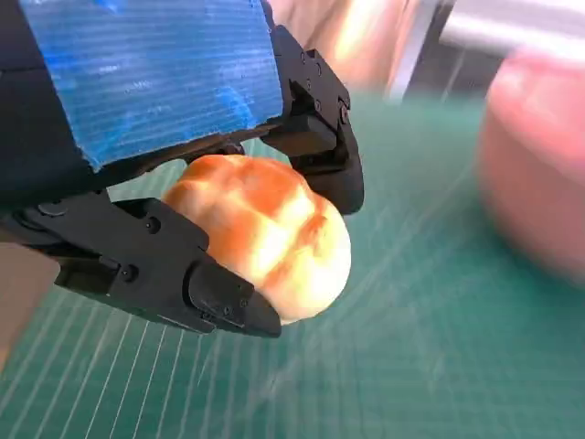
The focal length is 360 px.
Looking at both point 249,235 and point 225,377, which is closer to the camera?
point 249,235

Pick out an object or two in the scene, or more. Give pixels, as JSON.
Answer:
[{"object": "bread roll", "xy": [266, 233]}]

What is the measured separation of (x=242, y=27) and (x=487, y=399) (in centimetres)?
20.2

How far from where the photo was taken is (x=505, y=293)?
0.23 metres

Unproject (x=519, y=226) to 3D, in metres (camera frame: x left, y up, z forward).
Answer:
(-0.136, -0.003, 0.212)

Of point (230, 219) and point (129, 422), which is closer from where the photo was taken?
point (230, 219)

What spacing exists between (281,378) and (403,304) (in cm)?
8.8

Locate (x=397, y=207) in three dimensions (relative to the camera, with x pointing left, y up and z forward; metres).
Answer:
(-0.083, 0.011, 0.280)

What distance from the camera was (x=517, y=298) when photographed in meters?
0.23

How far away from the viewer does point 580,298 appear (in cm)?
23.8

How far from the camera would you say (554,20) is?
85.0 cm

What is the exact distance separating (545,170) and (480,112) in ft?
0.94

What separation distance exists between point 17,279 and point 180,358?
9.8 cm

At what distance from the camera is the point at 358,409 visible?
0.17m

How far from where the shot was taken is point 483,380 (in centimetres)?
18.8

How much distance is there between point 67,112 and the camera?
5.2 centimetres

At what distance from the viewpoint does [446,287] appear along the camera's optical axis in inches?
9.04

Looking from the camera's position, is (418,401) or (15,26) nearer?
(15,26)
